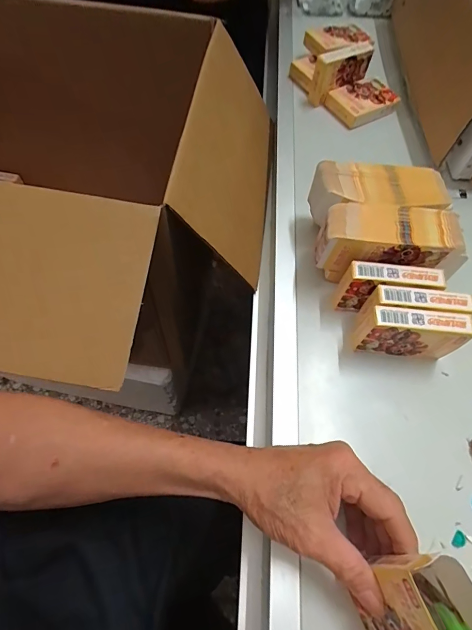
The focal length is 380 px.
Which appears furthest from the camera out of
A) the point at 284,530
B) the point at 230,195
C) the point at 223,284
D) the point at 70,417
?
the point at 223,284

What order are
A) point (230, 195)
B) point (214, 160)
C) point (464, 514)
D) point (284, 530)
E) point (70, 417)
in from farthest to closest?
point (230, 195) → point (214, 160) → point (464, 514) → point (70, 417) → point (284, 530)

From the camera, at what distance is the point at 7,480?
0.902 ft

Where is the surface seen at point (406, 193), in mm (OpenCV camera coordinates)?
(175, -124, 386)

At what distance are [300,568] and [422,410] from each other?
185 millimetres

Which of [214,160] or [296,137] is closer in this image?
[214,160]

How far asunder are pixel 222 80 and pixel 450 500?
479 mm

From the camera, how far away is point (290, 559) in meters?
0.306

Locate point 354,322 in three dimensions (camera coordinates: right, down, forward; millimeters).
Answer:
(127, 8, 404)

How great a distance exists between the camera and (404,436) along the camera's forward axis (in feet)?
1.184

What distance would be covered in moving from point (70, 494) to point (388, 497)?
0.771ft

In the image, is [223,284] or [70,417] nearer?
[70,417]

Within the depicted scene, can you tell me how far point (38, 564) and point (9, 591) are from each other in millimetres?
27

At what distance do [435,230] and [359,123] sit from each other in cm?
28.9

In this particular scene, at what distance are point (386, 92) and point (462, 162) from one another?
0.565 ft

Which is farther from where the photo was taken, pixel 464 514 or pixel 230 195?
pixel 230 195

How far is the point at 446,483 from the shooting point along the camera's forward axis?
0.340 metres

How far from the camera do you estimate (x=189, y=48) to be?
41.3cm

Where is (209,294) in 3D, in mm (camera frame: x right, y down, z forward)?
(-84, -66, 1203)

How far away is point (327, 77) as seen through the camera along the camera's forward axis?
561mm

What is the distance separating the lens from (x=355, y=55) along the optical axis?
0.555 metres

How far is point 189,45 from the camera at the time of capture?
41.5 cm

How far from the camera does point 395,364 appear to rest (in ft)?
1.280
